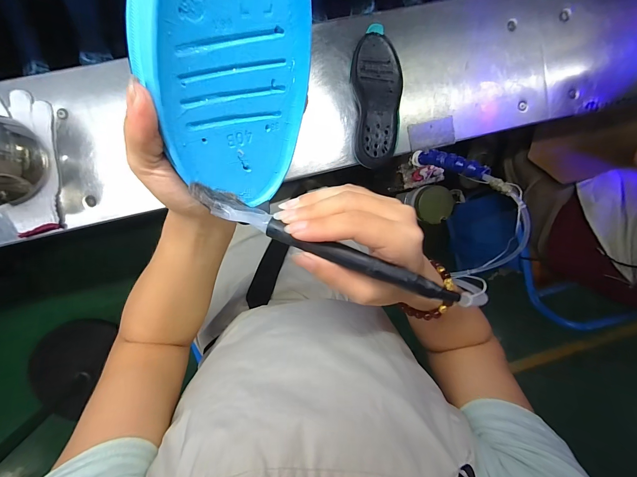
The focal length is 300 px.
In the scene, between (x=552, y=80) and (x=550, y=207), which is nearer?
(x=552, y=80)

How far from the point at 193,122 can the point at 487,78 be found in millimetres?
569

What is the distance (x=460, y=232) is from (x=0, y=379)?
2046 millimetres

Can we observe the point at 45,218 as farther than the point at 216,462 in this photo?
Yes

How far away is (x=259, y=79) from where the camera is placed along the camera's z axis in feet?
0.63

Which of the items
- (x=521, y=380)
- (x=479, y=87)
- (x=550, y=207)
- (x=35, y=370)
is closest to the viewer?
(x=479, y=87)

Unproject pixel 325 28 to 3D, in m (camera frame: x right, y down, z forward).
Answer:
(0.011, -0.350, 0.498)

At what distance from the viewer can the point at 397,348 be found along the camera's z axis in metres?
0.27

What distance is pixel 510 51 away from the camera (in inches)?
21.47

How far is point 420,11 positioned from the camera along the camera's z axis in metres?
0.51

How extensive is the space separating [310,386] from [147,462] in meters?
0.12

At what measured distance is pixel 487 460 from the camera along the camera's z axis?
0.19m

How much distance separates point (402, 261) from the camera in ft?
0.60

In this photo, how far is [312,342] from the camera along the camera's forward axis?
0.25 metres

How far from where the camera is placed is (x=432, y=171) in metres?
0.61

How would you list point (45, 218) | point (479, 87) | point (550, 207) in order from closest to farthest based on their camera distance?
point (45, 218), point (479, 87), point (550, 207)

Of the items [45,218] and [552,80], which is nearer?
[45,218]

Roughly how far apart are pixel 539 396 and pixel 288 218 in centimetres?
186.9

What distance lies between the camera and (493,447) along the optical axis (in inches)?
8.00

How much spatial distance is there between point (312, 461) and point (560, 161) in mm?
854

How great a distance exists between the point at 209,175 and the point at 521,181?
858 mm

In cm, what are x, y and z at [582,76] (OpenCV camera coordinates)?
(51.6, -31.6, 58.5)

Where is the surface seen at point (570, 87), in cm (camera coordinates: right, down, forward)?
(48.8, -29.3, 58.1)
